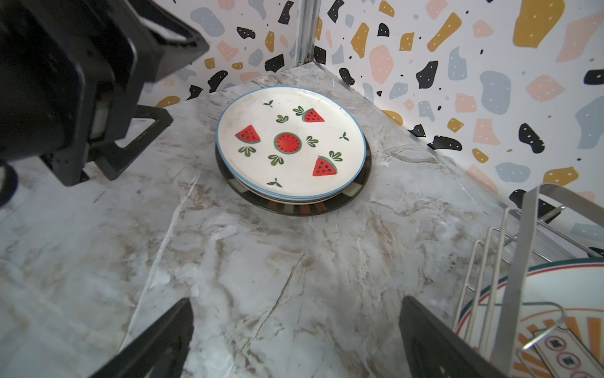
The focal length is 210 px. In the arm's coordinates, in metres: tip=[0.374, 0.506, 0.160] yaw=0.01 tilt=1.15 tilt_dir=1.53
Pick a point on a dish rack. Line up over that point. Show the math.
Dish rack: at (504, 351)
Going straight down, the gripper lands at: (281, 339)
Gap right in the image ≈ 0.125 m
Gap up in the image ≈ -0.014 m
Image right, in the arm's axes = (cos(yaw), sin(yaw)) = (cos(0.01), sin(0.01)) = (1.000, 0.010)
Image up, in the arm's axes = (-sin(yaw), cos(yaw)) = (-0.010, 1.000)
Move = gap right × image right + gap up × image up = 0.125 × (1.000, 0.010) + (-0.014) × (-0.010, 1.000) = (0.125, -0.013) m
Target = tip + move = (0.374, 0.506) + (0.125, -0.013) = (0.499, 0.493) m
Distance to move = √(0.125² + (-0.013)²) = 0.126 m
Lined up to begin with (within 0.02 m)? 0.126 ≥ 0.02, so no
